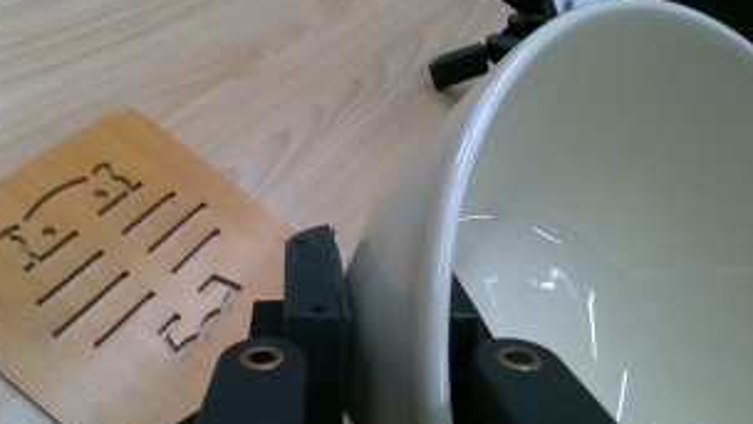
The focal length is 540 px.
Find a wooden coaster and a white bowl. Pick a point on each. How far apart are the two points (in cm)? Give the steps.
Wooden coaster: pixel (95, 271), depth ~ 23.5 cm
White bowl: pixel (618, 194), depth ~ 17.7 cm
Offset in the image plane ~ 19.8 cm
Depth offset = 23.5 - 17.7 = 5.8 cm
Distance = sqrt(offset in the image plane**2 + depth offset**2) = sqrt(19.8**2 + 5.8**2) = 20.6 cm
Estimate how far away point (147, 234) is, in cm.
25.3
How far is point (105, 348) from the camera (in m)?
0.219
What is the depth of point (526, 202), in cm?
17.8
